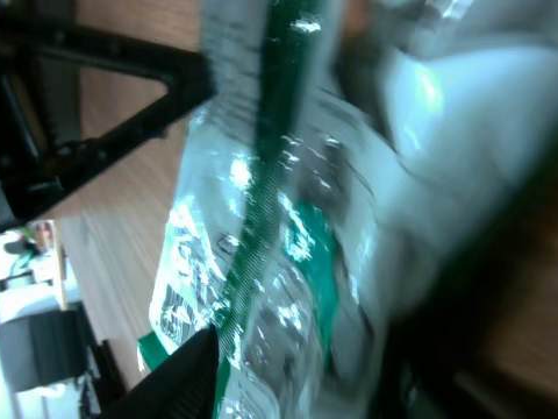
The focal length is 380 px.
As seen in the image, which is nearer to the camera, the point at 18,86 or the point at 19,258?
the point at 18,86

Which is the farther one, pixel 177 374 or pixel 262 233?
pixel 262 233

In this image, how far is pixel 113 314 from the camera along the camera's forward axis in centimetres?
39.3

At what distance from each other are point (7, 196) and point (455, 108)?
0.401 feet

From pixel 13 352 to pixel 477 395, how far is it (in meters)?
2.579

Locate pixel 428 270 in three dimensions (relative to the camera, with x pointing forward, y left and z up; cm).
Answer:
(7.9, -3.2, -1.3)

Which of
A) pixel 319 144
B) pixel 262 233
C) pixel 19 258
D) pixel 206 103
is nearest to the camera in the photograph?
pixel 319 144

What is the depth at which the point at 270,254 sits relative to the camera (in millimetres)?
119

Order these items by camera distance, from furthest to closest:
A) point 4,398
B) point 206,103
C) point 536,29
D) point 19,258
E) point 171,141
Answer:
point 4,398 → point 19,258 → point 171,141 → point 206,103 → point 536,29

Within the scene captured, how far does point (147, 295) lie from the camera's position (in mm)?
273

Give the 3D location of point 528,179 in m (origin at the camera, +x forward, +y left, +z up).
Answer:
(0.063, -0.043, 0.005)

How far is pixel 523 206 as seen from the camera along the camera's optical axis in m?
0.064

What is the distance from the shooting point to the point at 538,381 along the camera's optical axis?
66 millimetres

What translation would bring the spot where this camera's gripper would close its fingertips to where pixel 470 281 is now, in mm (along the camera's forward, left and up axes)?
(-21, -34, 20)

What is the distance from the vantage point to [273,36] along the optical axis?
109mm

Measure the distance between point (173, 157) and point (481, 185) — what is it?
15.4cm

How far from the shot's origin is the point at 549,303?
0.205ft

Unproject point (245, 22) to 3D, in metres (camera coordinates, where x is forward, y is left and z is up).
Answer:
(0.120, 0.010, 0.059)

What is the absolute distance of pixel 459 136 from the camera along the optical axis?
0.069 meters

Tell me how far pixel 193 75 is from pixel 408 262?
104 mm

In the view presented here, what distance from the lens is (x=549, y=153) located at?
0.195 feet

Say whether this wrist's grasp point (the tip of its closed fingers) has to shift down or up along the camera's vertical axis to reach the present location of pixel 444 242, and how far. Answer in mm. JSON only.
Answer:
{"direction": "up", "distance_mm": 28}

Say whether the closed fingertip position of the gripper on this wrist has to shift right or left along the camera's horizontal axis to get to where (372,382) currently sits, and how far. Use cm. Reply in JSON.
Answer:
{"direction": "right", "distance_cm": 1.8}

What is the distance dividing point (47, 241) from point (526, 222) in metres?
2.112

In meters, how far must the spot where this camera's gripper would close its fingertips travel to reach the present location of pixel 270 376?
0.035

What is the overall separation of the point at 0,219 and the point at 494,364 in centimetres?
13.5

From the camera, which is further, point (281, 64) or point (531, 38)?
point (281, 64)
